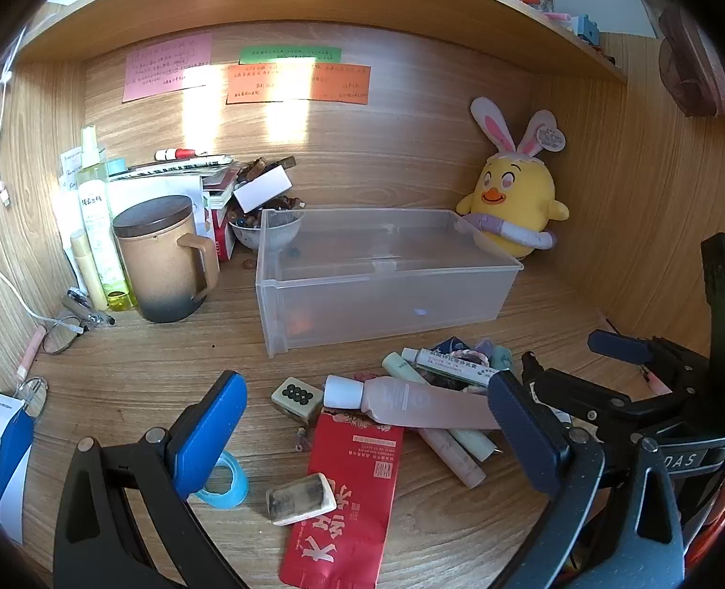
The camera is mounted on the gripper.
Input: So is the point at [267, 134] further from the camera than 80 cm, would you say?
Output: No
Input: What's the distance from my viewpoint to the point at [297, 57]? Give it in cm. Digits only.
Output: 30.2
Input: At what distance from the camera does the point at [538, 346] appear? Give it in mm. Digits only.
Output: 278
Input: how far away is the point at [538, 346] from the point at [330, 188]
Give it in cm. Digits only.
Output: 36.9
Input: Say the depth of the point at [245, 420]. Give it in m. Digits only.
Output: 0.190
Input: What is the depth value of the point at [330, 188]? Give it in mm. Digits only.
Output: 436
